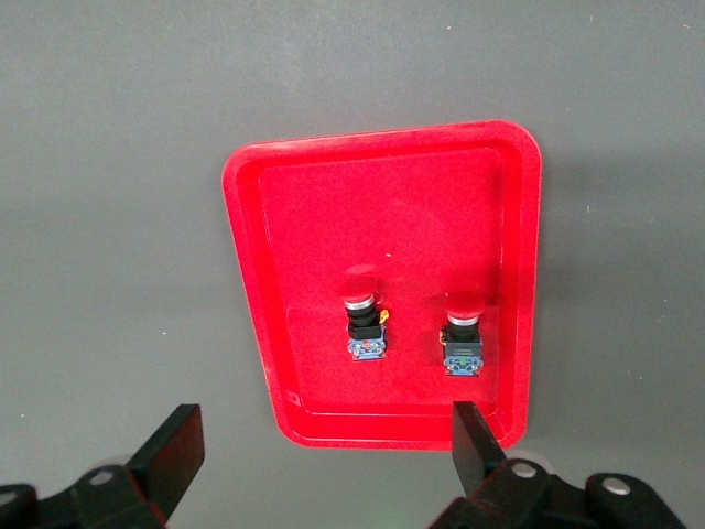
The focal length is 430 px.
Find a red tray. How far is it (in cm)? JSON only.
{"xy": [375, 209], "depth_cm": 39.1}
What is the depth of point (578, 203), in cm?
36.3
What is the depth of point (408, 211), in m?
0.387
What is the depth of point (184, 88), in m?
0.371
